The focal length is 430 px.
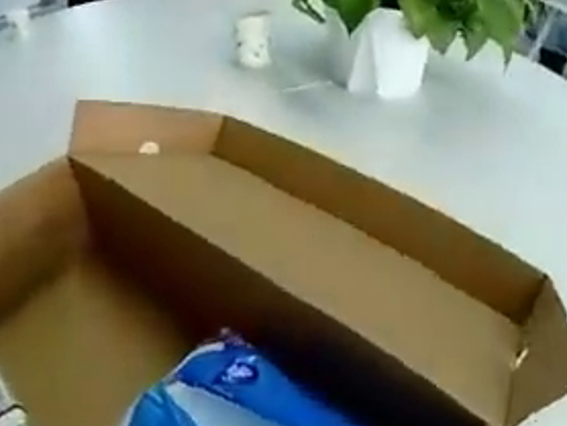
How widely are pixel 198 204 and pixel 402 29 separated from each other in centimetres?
39.1

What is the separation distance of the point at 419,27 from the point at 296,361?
38.2 centimetres

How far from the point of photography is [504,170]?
0.441 meters

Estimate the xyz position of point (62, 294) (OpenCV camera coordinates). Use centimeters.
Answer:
(-15.8, 5.7, 27.6)

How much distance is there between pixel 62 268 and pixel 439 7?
0.454 m

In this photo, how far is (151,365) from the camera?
0.237 meters

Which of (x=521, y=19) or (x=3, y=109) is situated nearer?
(x=521, y=19)

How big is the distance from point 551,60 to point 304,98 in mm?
3723

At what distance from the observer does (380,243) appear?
0.302 meters

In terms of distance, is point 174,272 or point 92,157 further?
point 92,157

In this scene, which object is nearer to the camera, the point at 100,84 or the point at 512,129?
the point at 512,129

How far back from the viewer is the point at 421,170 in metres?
0.426

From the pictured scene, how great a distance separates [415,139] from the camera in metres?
0.474

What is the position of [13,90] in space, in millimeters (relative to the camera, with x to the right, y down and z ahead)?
(-452, -225, 614)

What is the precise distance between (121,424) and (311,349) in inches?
3.92

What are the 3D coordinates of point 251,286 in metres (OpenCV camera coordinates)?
(-0.014, 0.033, 0.194)

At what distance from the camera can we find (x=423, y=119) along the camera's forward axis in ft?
1.701

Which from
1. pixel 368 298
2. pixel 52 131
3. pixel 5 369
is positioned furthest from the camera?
pixel 52 131

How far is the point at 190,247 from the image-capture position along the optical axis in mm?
214

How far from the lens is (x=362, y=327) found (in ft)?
0.557

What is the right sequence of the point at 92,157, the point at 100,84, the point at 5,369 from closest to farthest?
the point at 5,369, the point at 92,157, the point at 100,84

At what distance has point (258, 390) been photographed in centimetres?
16.9

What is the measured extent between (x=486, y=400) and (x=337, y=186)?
206 millimetres
